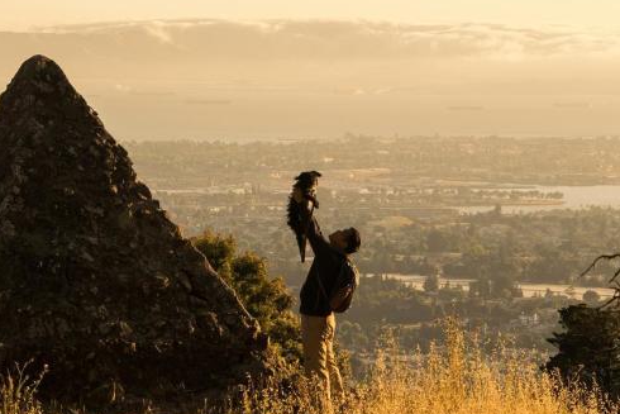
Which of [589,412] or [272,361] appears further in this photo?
[272,361]

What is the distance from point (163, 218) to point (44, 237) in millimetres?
1388

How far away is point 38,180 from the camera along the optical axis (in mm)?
11817

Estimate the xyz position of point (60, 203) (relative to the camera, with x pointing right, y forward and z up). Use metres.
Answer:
(-2.87, 11.69, 0.04)

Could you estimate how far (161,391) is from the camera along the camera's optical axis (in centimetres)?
1097

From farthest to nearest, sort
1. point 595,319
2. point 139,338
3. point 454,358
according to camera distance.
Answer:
point 595,319
point 139,338
point 454,358

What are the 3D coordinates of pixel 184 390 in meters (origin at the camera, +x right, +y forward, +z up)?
(-1.38, 11.10, -2.01)

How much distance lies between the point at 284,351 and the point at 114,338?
15.1 metres

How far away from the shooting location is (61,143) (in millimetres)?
12162

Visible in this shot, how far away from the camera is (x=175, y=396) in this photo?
11012 mm

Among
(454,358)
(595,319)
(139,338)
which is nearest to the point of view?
(454,358)

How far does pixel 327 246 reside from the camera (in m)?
10.2

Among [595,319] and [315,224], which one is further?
[595,319]

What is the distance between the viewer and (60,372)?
10639mm

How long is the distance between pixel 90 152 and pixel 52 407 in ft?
10.5

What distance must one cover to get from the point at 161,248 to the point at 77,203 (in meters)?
1.09

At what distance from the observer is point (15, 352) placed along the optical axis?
10457 millimetres

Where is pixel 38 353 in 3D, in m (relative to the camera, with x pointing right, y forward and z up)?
(-2.81, 10.55, -1.52)

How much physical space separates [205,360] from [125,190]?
91.2 inches

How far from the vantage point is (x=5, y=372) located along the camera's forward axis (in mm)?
10387

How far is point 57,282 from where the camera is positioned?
1106cm

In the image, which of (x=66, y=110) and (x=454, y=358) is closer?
(x=454, y=358)

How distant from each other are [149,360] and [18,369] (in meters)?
1.75
